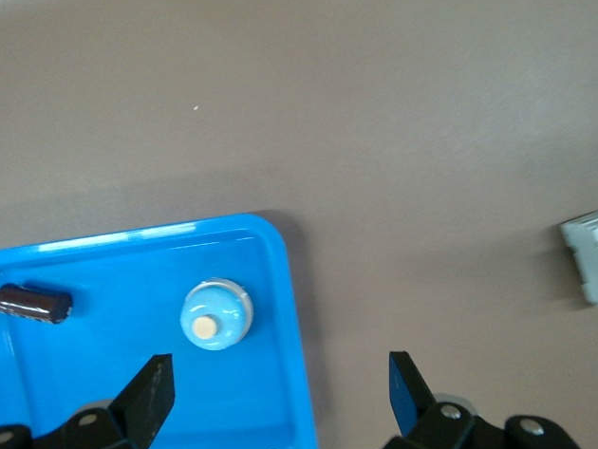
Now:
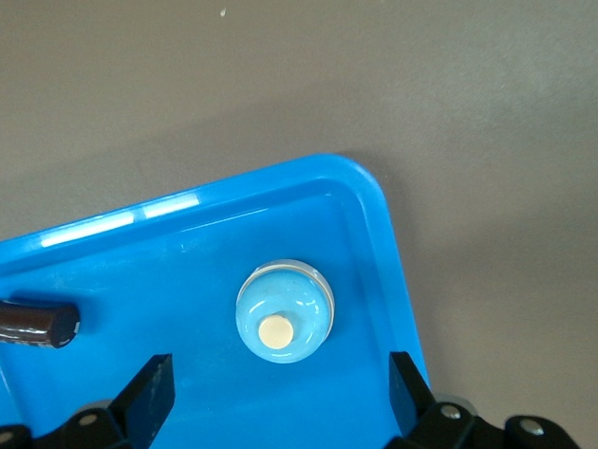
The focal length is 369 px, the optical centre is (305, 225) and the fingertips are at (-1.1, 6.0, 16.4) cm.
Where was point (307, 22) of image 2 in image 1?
[250, 121]
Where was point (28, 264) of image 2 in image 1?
[40, 262]
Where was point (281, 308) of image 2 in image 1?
[210, 312]
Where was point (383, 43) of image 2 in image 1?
[300, 142]
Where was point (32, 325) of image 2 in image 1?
[39, 305]
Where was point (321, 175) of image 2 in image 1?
[246, 227]
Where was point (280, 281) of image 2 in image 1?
[212, 294]
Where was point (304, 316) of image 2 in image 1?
[225, 319]
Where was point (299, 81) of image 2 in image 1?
[241, 159]
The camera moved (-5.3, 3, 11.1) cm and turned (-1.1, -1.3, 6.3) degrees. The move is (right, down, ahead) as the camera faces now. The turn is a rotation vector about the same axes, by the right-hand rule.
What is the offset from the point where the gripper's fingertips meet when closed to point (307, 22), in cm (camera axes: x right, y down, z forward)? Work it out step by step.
Same point in image 1: (250, 121)
Lens distortion: small
Without the rotation = (250, 121) rotated by (1.1, 1.3, -6.3) degrees = (247, 120)
Disparity in y = 120 − 22 = 98 px
Pixels from centre = 120 − 225 = -105 px
Depth = (focal length × move down − pixels from centre × move ahead) ÷ disparity = (369 × 3 − (-105) × 11.1) ÷ 98 = (1107 − (-1165.5)) ÷ 98 = 2272.5 ÷ 98 = 23.2 cm
Right of the camera ≈ 0.1 cm
Down from the camera ≈ -12.9 cm
Offset = (right, down, depth) − fingertips = (0.1, -12.9, 23.2) − (-1.1, 6.0, 16.4) = (1.2, -18.9, 6.8) cm
Between the fingers? no
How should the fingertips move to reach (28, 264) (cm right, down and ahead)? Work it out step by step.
Same point in image 1: (40, 262)
Lens distortion: small
Without the rotation = (40, 262) rotated by (1.1, 1.3, -6.3) degrees = (58, 282)
Disparity in x = 58 − 28 = 30 px
Pixels from centre = 58 − 305 = -247 px
Depth = (focal length × move right − pixels from centre × move ahead) ÷ disparity = (369 × (-5.3) − (-247) × 11.1) ÷ 30 = (-1955.7 − (-2741.7)) ÷ 30 = 786 ÷ 30 = 26.2 cm
Right of the camera ≈ -19.9 cm
Down from the camera ≈ 2.8 cm
Offset = (right, down, depth) − fingertips = (-19.9, 2.8, 26.2) − (-1.1, 6.0, 16.4) = (-18.8, -3.2, 9.8) cm
Between the fingers? no
